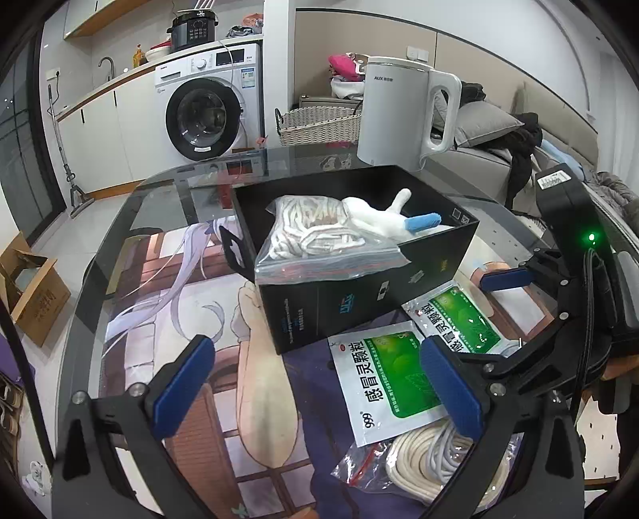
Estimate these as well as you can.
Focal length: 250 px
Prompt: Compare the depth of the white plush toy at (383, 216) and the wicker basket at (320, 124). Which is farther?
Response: The wicker basket.

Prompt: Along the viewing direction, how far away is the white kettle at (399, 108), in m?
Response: ~0.354 m.

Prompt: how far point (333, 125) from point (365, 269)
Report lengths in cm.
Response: ~103.2 cm.

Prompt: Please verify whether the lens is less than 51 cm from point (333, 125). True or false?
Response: False.

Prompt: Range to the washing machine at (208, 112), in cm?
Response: ~112.3 cm.

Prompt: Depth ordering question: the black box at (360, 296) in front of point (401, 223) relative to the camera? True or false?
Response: True.

